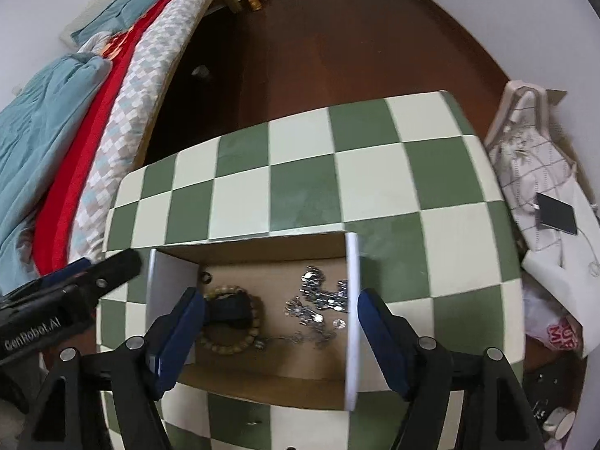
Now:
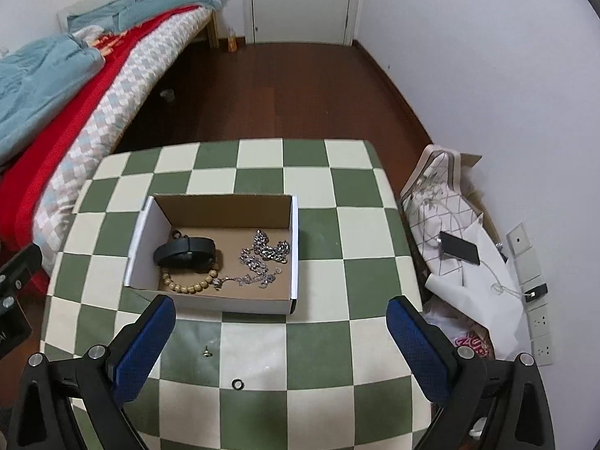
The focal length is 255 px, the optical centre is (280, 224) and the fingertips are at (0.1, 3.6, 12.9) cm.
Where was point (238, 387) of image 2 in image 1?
out of view
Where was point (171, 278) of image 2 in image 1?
[207, 336]
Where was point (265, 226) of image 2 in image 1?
[319, 257]
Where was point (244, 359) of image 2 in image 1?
[299, 430]
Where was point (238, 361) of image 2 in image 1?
[292, 432]
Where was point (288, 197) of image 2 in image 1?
[339, 233]
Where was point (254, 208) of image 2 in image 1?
[298, 245]
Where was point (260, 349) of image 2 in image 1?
[317, 421]
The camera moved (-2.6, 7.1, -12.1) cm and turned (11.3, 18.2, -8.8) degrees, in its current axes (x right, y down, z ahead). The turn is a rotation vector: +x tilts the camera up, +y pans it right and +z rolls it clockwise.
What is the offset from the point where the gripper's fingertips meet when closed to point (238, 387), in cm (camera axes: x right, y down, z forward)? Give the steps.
Match in image 1: out of view, so can't triangulate
Depth ≈ 23.7 cm
Right of the camera ≈ -4.6 cm
Down from the camera ≈ 17.9 cm
From the fingertips = (right, down, depth) − fingertips = (-4.6, 17.9, 23.7) − (0.1, 3.6, 12.9) = (-4.7, 14.3, 10.8) cm
Would closing now pinch that exact spot? no
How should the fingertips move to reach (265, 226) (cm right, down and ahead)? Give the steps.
Match in image 1: (319, 257)
Lens distortion: small
Without the rotation = (319, 257) rotated by (-11.3, -18.2, 8.8) degrees = (227, 310)
Parallax in y = 310 − 226 = 84 px
Pixels from centre = 310 − 224 = 86 px
Depth = (focal length × move down − pixels from centre × move ahead) / parallax = (255 × 7.1 − 86 × (-12.1)) / 84 = (1810.5 − (-1040.6)) / 84 = 2851.1 / 84 = 33.9 cm
Right of the camera = (x − centre x) × depth / focal length = (265 − 280) × 33.9 / 255 = -2.0 cm
Down from the camera = (y − centre y) × depth / focal length = (226 − 224) × 33.9 / 255 = 0.3 cm
From the fingertips = (right, down, depth) − fingertips = (-2.0, 0.3, 33.9) − (0.1, 3.6, 12.9) = (-2.1, -3.3, 21.0) cm
Would closing now pinch that exact spot? no
